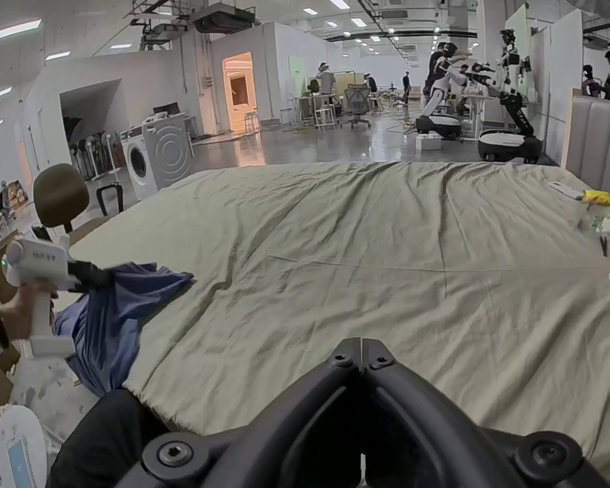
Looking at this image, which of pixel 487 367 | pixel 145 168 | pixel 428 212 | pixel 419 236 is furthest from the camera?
pixel 145 168

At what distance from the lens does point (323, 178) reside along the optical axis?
3.357 feet

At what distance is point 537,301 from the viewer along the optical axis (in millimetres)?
329

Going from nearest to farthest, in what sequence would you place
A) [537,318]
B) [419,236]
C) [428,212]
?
[537,318], [419,236], [428,212]

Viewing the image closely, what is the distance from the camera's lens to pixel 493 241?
1.619ft

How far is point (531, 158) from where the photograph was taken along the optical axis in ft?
6.541

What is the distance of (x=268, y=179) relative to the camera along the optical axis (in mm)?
1122

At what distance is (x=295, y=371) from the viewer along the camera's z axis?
34.8 centimetres

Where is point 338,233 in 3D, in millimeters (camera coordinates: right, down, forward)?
(80, -24, 636)

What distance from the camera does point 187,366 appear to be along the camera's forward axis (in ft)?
1.232

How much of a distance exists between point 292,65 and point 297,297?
25.819 ft

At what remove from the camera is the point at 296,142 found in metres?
4.772

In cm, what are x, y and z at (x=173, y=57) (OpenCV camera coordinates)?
(-423.3, -529.5, 632.9)

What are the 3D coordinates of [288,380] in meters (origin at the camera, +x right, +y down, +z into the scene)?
(-0.028, 0.180, 0.335)

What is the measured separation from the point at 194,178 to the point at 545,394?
5.302 feet

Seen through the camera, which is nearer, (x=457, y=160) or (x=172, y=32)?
(x=457, y=160)

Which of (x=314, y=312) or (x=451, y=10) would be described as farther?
(x=451, y=10)

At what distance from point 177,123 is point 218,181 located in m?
1.973

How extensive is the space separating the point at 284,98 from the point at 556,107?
642.3 centimetres

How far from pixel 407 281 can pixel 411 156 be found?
3024mm

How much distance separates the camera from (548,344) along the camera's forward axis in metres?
0.261

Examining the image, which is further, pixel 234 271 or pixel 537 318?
pixel 234 271

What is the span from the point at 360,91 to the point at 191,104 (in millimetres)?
5117
